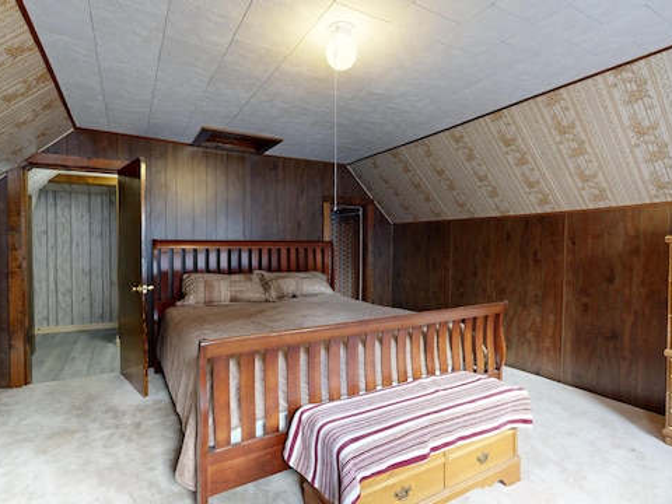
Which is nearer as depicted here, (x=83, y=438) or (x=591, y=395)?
(x=83, y=438)

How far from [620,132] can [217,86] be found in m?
2.84

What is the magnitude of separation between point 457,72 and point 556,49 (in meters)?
0.54

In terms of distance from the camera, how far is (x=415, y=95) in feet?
9.33

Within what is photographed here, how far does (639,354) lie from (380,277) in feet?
9.56

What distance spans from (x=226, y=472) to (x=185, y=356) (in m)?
0.69

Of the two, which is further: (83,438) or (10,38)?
(83,438)

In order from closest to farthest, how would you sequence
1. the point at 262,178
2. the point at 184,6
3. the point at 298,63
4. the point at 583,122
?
1. the point at 184,6
2. the point at 298,63
3. the point at 583,122
4. the point at 262,178

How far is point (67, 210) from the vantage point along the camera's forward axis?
527 centimetres

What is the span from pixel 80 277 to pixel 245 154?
10.7 ft

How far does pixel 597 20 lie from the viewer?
1.92 meters

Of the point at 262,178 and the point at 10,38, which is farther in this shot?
the point at 262,178

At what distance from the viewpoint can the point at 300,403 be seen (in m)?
1.88

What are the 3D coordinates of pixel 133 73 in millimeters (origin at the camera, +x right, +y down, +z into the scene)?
(-1339, -1176, 2410)

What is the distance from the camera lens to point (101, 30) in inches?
75.4

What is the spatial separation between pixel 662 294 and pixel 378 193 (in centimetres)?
307

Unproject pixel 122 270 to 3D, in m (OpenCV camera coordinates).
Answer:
(-2.03, 0.18, 3.45)

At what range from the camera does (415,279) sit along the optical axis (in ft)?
16.6

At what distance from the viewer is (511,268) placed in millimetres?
4016

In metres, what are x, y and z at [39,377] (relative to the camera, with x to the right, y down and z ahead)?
(-2.83, 1.20, 3.44)

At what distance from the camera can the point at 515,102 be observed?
2.95 metres

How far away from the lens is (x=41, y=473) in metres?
2.00

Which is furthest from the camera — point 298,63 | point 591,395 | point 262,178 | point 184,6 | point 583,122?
point 262,178
